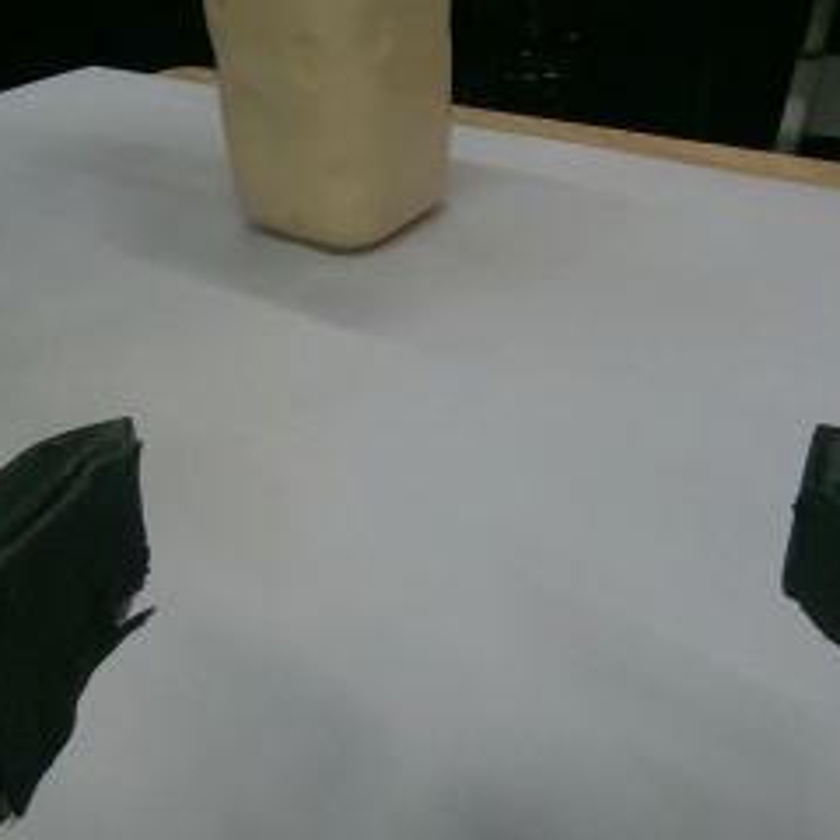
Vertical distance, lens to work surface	6.0 inches
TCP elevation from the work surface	3.0 inches
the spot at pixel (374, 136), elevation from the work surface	2.1 inches
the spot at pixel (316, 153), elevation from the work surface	1.9 inches
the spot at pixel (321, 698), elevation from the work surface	0.0 inches
